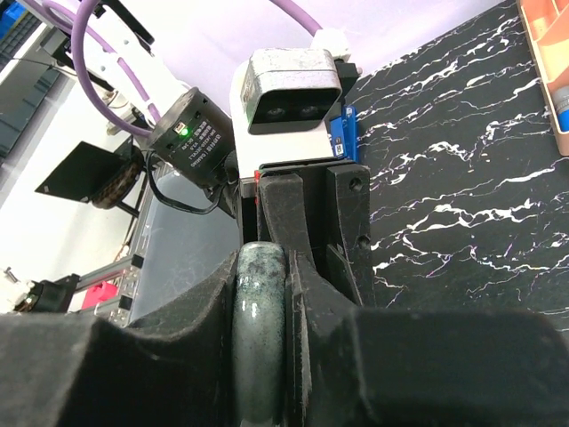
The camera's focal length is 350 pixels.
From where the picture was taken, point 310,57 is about 0.164 meters away.
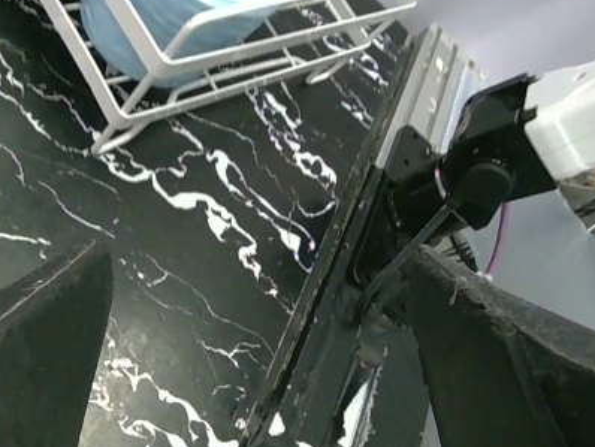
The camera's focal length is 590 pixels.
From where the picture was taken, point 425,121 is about 0.607 meters away.
